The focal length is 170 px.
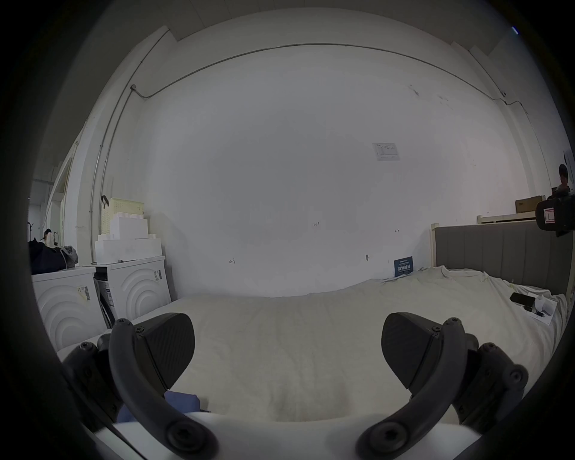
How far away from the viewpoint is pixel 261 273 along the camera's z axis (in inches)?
46.69

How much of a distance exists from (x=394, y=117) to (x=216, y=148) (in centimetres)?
160.4

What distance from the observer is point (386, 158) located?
1127mm

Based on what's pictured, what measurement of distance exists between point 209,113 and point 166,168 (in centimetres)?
67.2

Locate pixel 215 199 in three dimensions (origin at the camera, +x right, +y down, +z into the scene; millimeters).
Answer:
(-569, -242, 1237)

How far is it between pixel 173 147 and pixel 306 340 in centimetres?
187.8

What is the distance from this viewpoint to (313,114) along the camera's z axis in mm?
1181

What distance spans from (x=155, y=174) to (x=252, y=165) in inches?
41.98

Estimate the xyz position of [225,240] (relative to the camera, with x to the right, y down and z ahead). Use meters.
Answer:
(-0.471, 0.071, 1.220)

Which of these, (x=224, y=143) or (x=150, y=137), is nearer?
(x=224, y=143)

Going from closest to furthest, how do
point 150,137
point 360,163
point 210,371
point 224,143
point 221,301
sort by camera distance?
1. point 210,371
2. point 221,301
3. point 360,163
4. point 224,143
5. point 150,137

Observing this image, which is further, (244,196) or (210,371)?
(244,196)

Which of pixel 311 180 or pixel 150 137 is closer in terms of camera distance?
pixel 311 180

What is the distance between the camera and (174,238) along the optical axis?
4.159 feet

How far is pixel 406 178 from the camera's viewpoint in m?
1.11

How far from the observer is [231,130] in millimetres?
1241

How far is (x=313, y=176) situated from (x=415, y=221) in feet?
2.88

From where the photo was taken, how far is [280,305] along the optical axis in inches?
36.51

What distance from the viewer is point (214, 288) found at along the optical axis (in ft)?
3.99

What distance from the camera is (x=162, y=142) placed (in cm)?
131.9

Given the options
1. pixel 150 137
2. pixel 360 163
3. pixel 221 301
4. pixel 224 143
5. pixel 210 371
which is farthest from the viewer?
pixel 150 137

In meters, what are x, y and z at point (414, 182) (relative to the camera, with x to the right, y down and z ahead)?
(1.028, -0.388, 1.099)

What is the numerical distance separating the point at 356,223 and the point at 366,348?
86.4 cm
